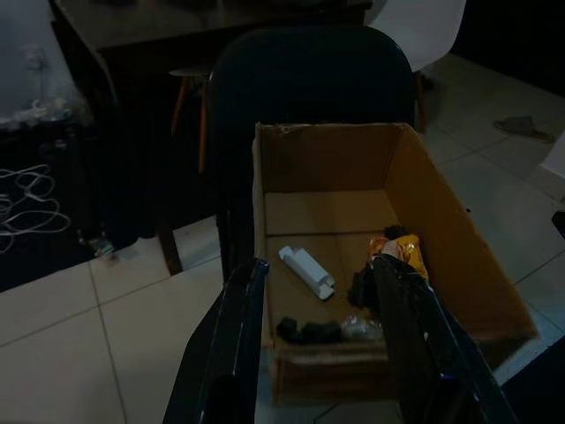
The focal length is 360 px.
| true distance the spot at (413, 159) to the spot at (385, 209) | 13 cm. |
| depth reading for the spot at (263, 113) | 67 cm. |
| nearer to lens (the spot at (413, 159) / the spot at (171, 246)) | The spot at (413, 159). |
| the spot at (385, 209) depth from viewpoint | 76 cm. |
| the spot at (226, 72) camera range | 64 cm. |
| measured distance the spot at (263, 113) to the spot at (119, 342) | 70 cm. |
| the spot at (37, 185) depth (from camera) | 130 cm. |
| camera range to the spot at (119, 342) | 93 cm. |
